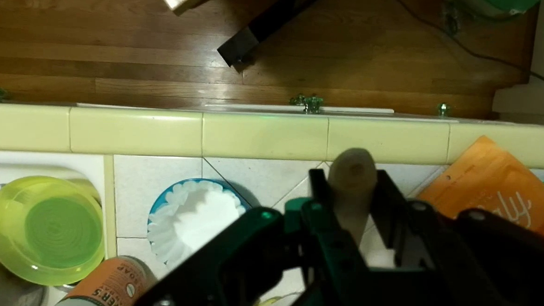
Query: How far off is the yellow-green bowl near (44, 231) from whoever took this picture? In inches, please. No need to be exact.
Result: About 22 inches.
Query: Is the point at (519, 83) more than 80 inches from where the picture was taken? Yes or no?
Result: no
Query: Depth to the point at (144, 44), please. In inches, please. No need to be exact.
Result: Estimated at 51 inches.
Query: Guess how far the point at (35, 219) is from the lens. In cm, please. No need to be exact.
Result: The point at (35, 219) sits about 57 centimetres away.
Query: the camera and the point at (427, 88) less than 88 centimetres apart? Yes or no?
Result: no
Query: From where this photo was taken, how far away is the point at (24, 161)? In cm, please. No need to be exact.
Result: It's roughly 44 centimetres from the lens.
